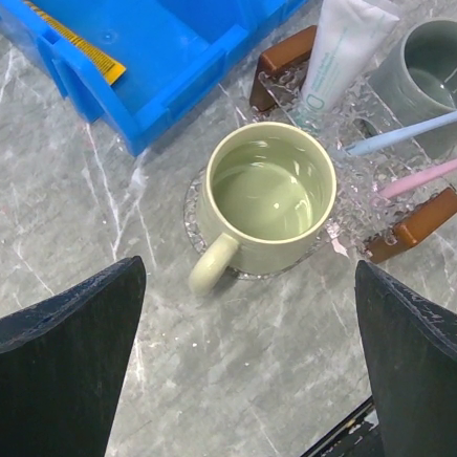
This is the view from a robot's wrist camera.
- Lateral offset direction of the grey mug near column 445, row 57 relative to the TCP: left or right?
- Right.
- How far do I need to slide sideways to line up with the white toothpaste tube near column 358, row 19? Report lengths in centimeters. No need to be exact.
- 6 cm to the right.
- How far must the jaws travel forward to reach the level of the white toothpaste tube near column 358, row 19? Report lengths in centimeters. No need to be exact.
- 20 cm.
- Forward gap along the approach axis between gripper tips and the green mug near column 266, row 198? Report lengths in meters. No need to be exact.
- 0.18 m.
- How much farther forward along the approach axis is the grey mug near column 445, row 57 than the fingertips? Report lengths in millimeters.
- 302 mm.
